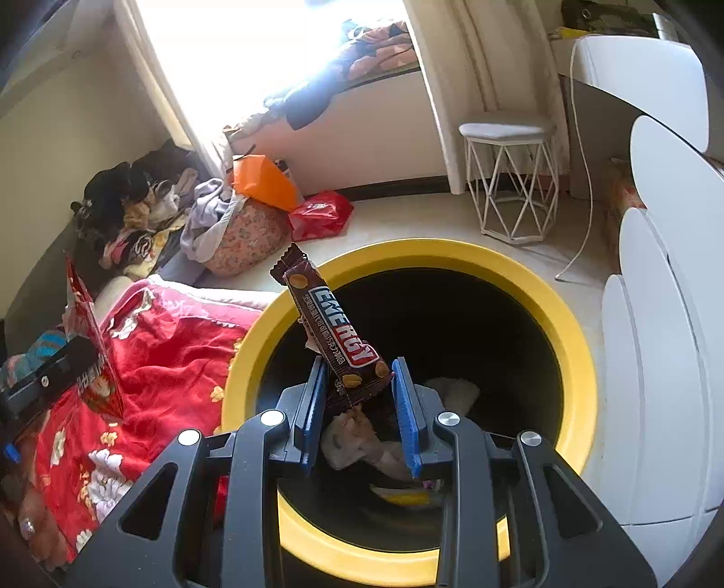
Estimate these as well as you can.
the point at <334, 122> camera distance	1234 mm
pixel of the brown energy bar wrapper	<333, 326>
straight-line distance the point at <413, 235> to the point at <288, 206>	769 mm
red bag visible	yes
